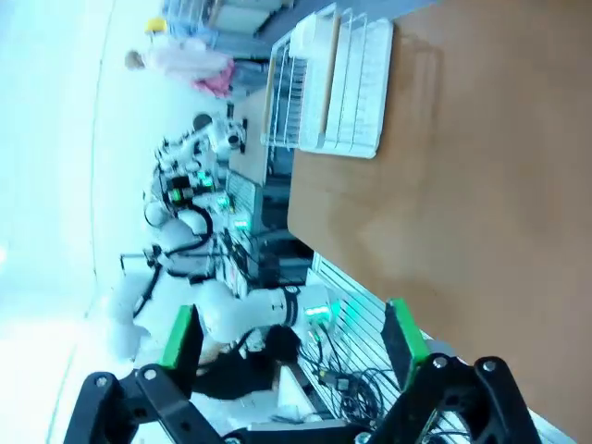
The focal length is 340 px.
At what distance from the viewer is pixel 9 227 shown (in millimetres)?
3881

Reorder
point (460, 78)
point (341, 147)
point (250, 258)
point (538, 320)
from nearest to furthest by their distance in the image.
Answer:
point (538, 320), point (460, 78), point (341, 147), point (250, 258)

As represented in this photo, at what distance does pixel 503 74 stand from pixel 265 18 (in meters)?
4.88

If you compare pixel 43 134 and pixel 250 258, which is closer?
pixel 250 258

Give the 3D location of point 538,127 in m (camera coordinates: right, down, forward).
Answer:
(0.310, -0.130, 0.336)

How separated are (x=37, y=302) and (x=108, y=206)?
195.2 cm

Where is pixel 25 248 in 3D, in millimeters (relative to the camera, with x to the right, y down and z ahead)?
(-4303, 320, 4057)

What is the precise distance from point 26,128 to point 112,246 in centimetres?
239.4

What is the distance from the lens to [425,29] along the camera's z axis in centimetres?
53.3

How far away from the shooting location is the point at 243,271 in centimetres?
214.6

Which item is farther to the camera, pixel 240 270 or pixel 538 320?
pixel 240 270

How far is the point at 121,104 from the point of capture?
14.172ft

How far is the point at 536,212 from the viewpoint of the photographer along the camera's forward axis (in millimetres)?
345

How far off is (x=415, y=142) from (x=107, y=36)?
17.796 ft

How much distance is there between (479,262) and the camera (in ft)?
1.43

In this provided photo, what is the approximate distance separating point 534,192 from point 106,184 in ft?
17.07

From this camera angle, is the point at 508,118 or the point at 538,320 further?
the point at 508,118

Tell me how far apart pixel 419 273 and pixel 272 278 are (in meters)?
1.84

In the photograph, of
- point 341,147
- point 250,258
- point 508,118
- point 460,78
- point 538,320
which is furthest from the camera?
point 250,258

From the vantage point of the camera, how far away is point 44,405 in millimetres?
2253

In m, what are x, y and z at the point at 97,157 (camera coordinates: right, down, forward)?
(-2.980, -1.053, 4.325)

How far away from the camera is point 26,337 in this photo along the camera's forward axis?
3165 millimetres

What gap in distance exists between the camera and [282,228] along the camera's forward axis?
213.8cm
